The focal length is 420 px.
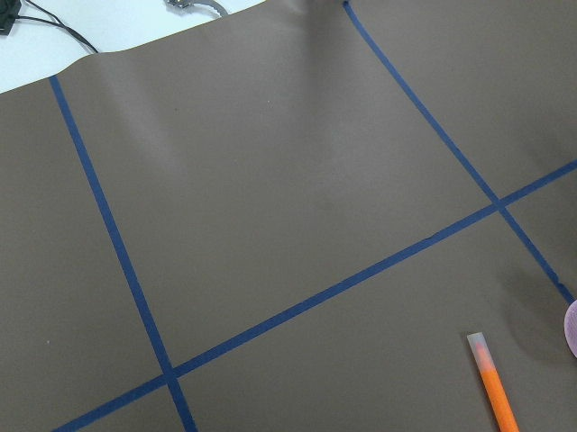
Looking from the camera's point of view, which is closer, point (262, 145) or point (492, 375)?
point (492, 375)

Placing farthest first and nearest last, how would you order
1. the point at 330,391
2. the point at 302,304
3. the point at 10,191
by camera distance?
the point at 10,191 → the point at 302,304 → the point at 330,391

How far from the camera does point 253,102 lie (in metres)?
0.526

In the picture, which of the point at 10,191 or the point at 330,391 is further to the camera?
the point at 10,191

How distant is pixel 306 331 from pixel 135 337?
0.557ft

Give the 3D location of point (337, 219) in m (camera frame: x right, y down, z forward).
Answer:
(0.055, 0.001, 0.471)

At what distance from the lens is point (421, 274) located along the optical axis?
45.1 centimetres

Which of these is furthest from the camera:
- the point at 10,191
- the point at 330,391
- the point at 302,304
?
the point at 10,191

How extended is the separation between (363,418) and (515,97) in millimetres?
441

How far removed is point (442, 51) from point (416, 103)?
0.329 feet

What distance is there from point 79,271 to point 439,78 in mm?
496

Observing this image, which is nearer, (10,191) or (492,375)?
(492,375)

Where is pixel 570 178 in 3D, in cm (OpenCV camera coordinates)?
(34.1, -4.8, 50.5)

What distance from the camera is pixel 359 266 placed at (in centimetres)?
45.1

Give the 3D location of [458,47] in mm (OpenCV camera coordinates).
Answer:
(234, -235, 575)

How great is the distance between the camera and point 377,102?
0.534 m

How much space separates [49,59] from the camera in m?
0.666

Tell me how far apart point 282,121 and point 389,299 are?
0.247 meters

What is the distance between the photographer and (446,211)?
481 mm

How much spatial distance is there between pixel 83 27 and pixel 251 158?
436mm

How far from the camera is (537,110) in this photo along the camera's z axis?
54.1cm

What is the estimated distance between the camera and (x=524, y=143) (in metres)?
0.521

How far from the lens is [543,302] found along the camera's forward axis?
445 millimetres
